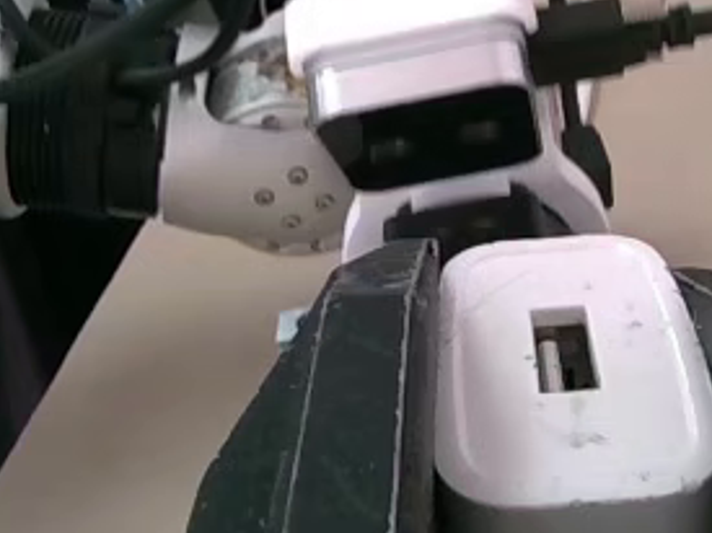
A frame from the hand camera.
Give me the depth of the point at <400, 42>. approximately 0.188 metres
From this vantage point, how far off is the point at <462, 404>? approximately 0.081 metres
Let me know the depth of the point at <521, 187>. approximately 0.229 metres
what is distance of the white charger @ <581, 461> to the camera approximately 0.075 metres
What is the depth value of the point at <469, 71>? approximately 0.186 metres
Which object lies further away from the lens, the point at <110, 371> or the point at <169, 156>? the point at <110, 371>
